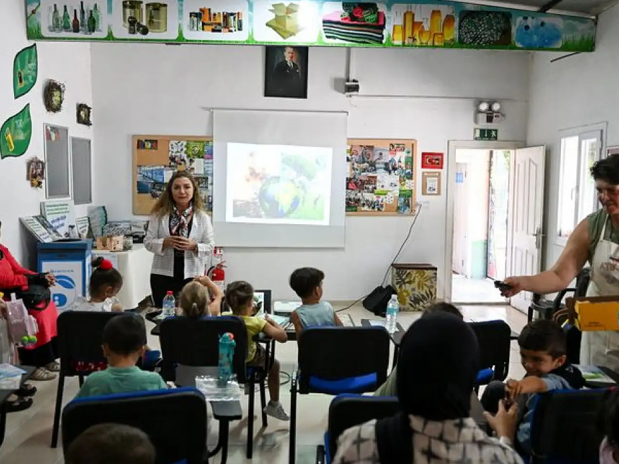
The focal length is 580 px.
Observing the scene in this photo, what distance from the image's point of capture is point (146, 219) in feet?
22.4

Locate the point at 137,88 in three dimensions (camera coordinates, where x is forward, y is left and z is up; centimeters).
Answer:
(670, 196, 164)

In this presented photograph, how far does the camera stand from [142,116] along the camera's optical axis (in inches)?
265

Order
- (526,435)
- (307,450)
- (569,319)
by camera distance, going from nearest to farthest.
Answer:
(526,435) < (569,319) < (307,450)

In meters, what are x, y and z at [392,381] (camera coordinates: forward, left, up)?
(2.15, -0.31, -0.55)

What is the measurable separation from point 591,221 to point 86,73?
19.0 feet

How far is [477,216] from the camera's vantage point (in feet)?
29.7

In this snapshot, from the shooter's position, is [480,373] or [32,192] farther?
[32,192]

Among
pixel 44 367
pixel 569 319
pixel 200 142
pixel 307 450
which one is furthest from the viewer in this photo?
pixel 200 142

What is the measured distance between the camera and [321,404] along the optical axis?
12.3 feet

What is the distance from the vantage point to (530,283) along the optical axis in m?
2.39

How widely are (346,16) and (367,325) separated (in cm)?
265

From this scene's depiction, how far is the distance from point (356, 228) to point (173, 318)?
4.30 m

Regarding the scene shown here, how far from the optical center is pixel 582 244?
7.90 ft

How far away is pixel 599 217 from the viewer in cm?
236

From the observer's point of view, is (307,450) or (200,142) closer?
(307,450)

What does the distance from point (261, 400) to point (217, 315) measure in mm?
583

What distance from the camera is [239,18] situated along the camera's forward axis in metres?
4.60

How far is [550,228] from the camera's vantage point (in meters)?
6.10

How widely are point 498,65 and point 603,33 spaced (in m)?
1.86

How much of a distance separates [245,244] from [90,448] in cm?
563

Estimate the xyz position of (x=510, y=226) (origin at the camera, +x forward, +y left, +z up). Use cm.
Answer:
(693, -242, 7)

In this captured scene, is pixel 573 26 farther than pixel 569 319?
Yes
